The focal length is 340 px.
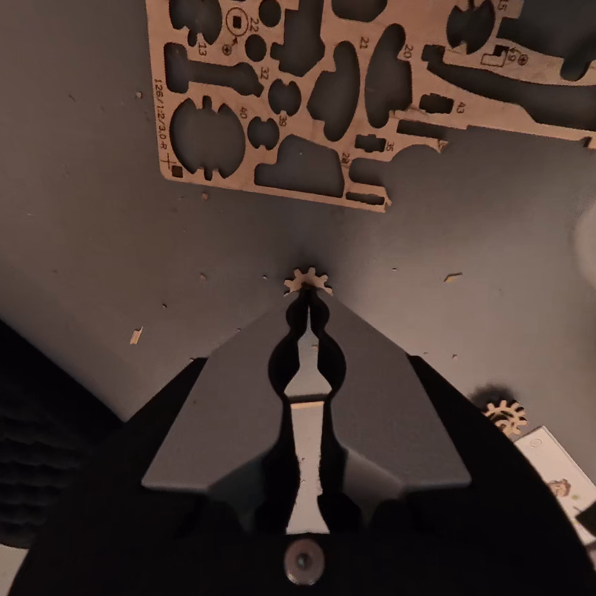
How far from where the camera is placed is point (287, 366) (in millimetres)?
106

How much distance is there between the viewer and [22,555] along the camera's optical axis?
24.4 centimetres

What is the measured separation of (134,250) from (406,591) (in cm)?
16.5

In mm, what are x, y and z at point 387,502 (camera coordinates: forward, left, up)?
(57, -16, -36)

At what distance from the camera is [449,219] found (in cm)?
15.5

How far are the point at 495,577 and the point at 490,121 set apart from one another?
0.490ft

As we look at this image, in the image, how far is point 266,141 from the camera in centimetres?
14.8

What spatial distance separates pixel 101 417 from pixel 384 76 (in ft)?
0.710

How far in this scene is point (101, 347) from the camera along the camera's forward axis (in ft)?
0.606

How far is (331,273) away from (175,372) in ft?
0.330

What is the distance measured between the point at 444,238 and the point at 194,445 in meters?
0.138

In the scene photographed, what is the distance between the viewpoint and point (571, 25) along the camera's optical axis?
0.127 metres

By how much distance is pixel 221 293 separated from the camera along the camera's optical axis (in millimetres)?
172

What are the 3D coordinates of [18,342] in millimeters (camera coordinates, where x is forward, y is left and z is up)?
(181, 144, -24)

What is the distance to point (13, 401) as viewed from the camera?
0.175 metres

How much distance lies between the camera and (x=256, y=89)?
0.140m

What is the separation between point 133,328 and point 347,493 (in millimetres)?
148

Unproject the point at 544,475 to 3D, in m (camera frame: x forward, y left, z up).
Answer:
(0.199, -0.153, -0.110)
